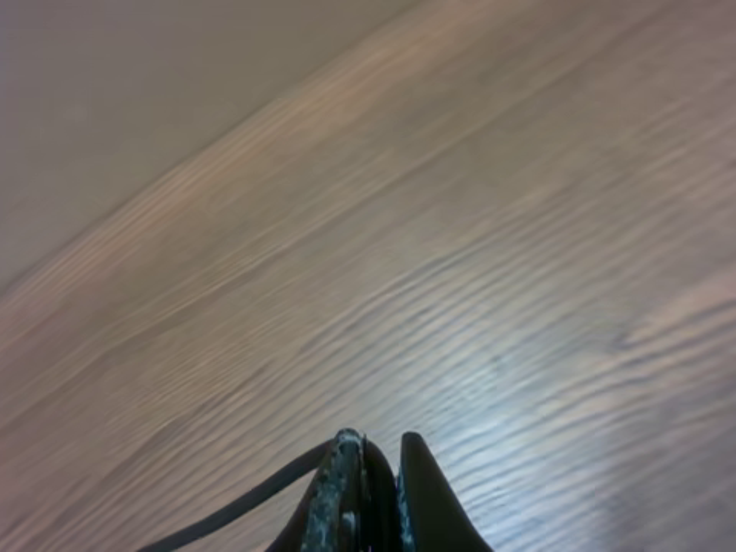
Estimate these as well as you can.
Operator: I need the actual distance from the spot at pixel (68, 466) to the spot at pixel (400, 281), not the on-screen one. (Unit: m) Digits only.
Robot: 0.343
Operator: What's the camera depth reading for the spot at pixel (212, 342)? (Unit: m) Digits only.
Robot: 0.444
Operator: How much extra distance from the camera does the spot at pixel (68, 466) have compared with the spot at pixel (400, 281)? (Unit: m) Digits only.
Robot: 0.060
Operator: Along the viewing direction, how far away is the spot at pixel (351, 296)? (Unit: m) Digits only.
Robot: 0.408
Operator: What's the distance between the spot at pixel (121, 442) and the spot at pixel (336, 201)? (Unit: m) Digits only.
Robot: 0.282
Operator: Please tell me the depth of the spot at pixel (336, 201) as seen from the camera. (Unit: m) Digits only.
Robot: 0.447
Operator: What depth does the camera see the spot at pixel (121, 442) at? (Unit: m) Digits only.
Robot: 0.444
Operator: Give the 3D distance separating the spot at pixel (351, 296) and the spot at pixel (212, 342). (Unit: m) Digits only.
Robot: 0.135
